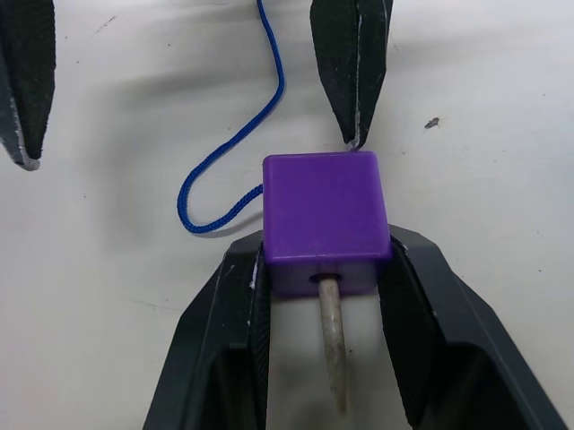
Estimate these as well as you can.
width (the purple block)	3 centimetres
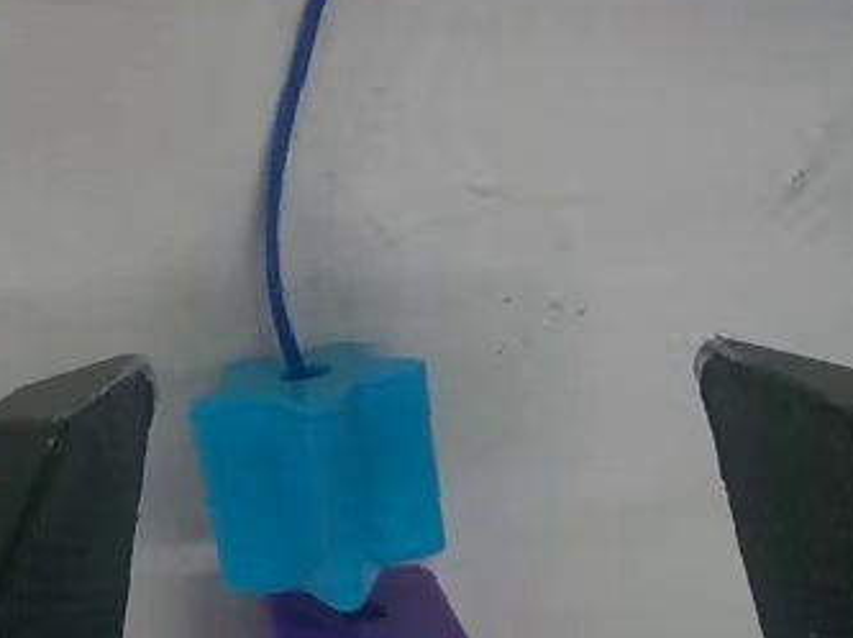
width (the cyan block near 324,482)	3 centimetres
